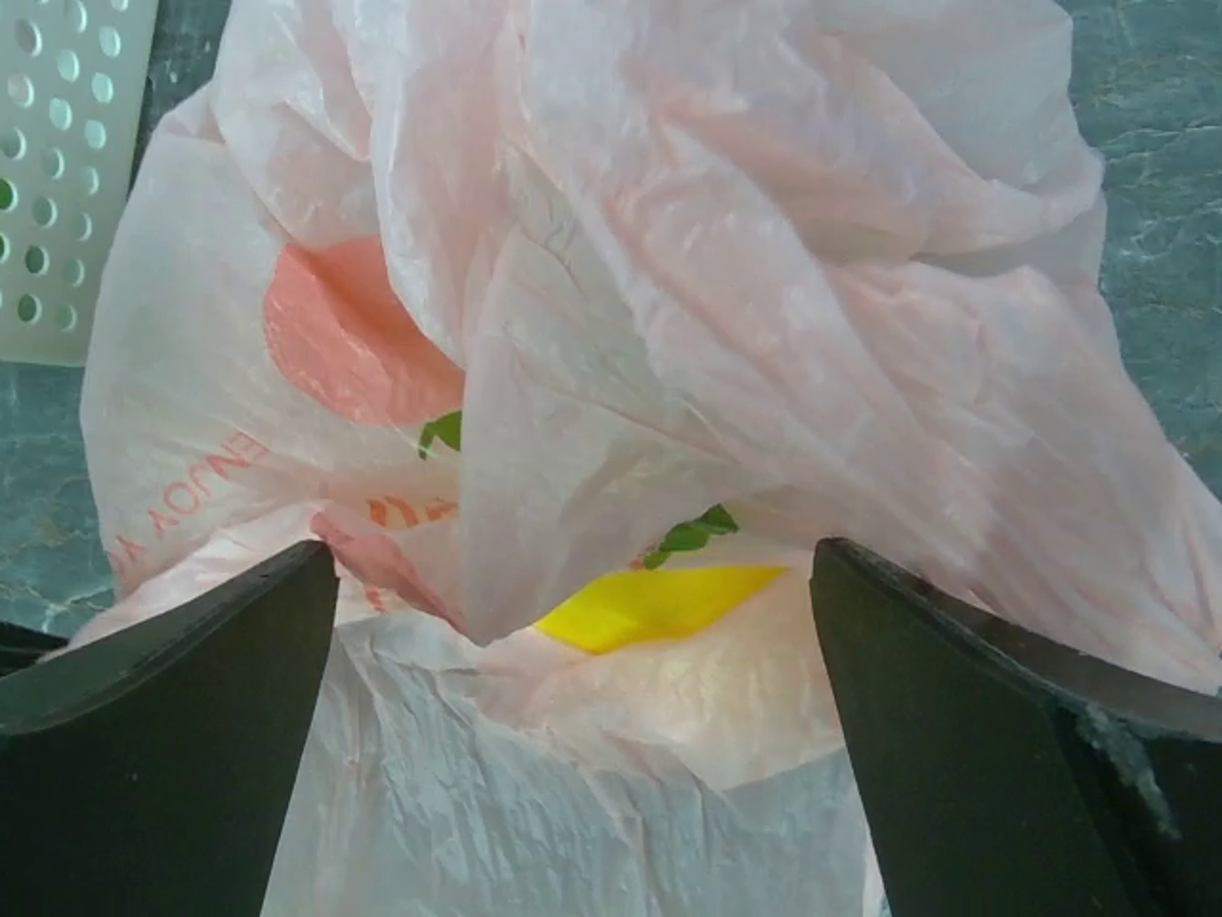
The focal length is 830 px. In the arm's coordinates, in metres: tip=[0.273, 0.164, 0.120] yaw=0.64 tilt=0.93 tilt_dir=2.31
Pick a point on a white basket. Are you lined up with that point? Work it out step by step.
White basket: pixel (29, 90)
Where the gripper would land, going straight down: (573, 556)
Error right in the image ≈ -0.165 m
Error up in the image ≈ 0.127 m
Image right, in the arm's axes = (cos(yaw), sin(yaw)) = (cos(0.64), sin(0.64)) = (0.802, 0.597)
Image up, in the arm's axes = (-sin(yaw), cos(yaw)) = (-0.597, 0.802)
Move = error right * image right + error up * image up = -0.165 * (0.802, 0.597) + 0.127 * (-0.597, 0.802) = (-0.208, 0.003) m
New position = tip + move = (0.273, 0.164) + (-0.208, 0.003) = (0.065, 0.167) m
Distance to move = sqrt((-0.208)^2 + 0.003^2) = 0.208 m
Lined up (within 0.02 m)? 0.208 >= 0.02, so no
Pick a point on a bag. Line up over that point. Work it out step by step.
Bag: pixel (598, 287)
Where the gripper would land, going straight down: (573, 556)
Error right in the image ≈ 0.008 m
Error up in the image ≈ 0.043 m
Image right, in the arm's axes = (cos(yaw), sin(yaw)) = (cos(0.64), sin(0.64)) = (0.802, 0.597)
Image up, in the arm's axes = (-sin(yaw), cos(yaw)) = (-0.597, 0.802)
Move = error right * image right + error up * image up = 0.008 * (0.802, 0.597) + 0.043 * (-0.597, 0.802) = (-0.019, 0.039) m
New position = tip + move = (0.273, 0.164) + (-0.019, 0.039) = (0.254, 0.203) m
Distance to move = sqrt((-0.019)^2 + 0.039^2) = 0.043 m
Lined up before moving (within 0.02 m)? 0.043 >= 0.02, so no
